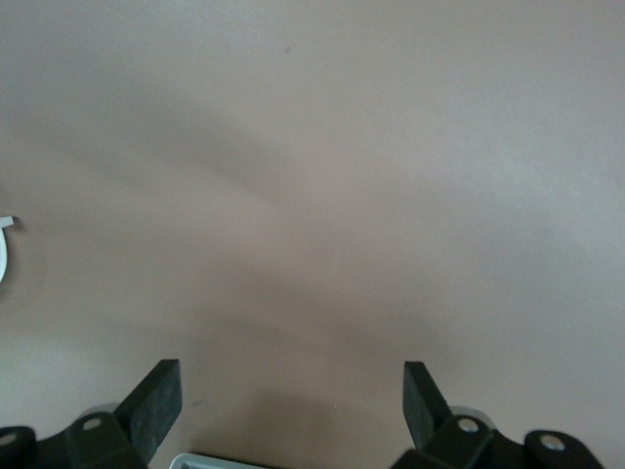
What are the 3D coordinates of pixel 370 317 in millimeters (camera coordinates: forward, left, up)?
(376, -55, -78)

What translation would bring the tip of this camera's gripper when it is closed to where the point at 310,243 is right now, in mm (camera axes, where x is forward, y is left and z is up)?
(188, -5, 58)

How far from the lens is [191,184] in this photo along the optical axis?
33.9 cm

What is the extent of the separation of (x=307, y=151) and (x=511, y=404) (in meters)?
0.34

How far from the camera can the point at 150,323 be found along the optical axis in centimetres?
39.6

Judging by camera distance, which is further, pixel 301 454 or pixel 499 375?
pixel 301 454

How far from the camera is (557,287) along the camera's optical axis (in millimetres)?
352

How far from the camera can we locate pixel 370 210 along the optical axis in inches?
13.26

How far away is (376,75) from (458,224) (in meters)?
0.14

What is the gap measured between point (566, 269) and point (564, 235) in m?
0.03

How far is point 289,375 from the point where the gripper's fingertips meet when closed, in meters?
0.26

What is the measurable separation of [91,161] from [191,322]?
181mm

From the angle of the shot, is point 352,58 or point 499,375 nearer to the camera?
point 352,58

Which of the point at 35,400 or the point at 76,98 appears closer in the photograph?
the point at 76,98

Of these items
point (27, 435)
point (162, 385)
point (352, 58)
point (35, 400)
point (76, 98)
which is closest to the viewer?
point (27, 435)

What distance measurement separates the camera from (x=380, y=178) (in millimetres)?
326

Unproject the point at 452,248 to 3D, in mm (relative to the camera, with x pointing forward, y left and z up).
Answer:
(344, -125, -9)

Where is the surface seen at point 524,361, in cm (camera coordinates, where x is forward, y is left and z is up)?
(38.3, -21.3, -12.5)

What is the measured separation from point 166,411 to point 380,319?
26.7 cm

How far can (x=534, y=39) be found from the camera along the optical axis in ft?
0.92

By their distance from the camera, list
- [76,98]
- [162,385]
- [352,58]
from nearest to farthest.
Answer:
[162,385]
[352,58]
[76,98]

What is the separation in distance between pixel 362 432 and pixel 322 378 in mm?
88

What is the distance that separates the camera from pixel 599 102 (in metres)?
0.29

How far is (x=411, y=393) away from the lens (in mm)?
137

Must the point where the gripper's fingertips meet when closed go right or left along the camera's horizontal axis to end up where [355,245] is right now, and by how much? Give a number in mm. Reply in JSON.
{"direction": "right", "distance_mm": 48}

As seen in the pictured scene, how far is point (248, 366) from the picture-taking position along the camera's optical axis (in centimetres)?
40.8

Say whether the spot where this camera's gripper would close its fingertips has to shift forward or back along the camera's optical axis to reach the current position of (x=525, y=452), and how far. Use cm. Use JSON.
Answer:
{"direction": "back", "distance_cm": 6.8}
